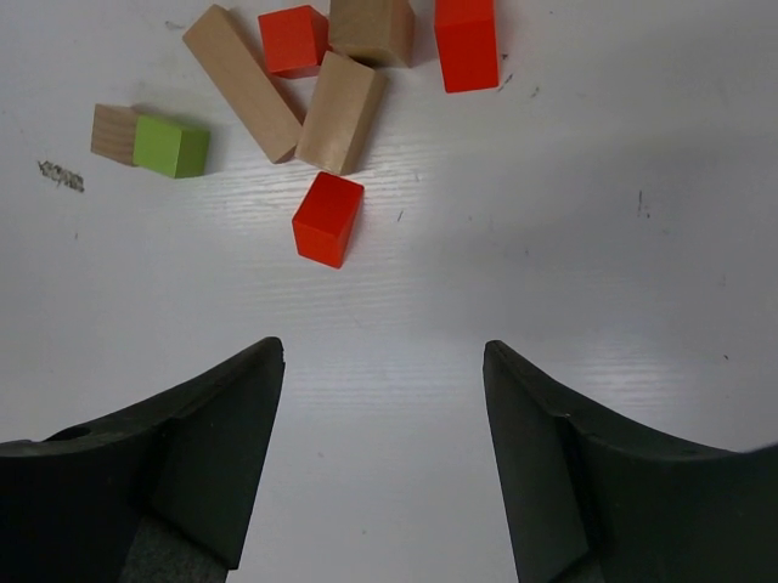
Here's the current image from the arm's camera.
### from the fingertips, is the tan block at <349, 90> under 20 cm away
Yes

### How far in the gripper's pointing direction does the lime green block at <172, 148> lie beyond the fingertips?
4.8 in

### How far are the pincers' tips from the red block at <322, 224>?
4.2 in

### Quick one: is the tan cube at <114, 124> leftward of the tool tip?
Yes

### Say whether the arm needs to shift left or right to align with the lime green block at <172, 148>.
Left

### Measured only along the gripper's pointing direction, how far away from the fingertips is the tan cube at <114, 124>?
5.3 in

